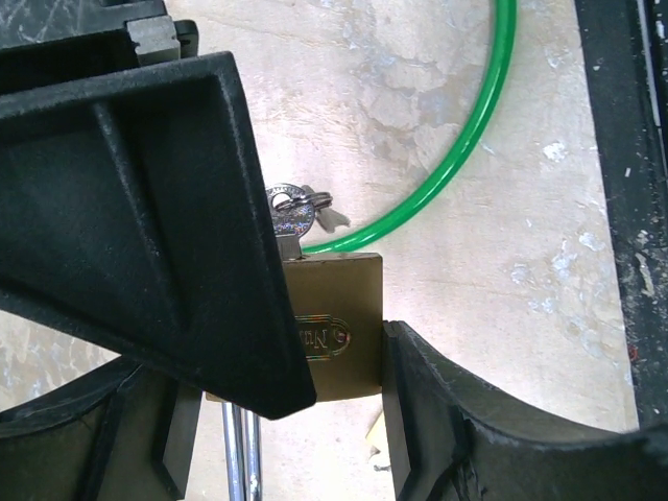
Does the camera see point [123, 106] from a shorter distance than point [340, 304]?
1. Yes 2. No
1. Yes
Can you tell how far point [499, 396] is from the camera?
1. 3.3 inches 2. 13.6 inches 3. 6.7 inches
1. 3.3 inches
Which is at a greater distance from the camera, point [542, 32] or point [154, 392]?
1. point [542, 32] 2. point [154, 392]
1. point [542, 32]
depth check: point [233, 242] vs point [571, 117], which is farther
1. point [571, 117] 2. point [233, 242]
1. point [571, 117]
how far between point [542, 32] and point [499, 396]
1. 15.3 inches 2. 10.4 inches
2. 10.4 inches
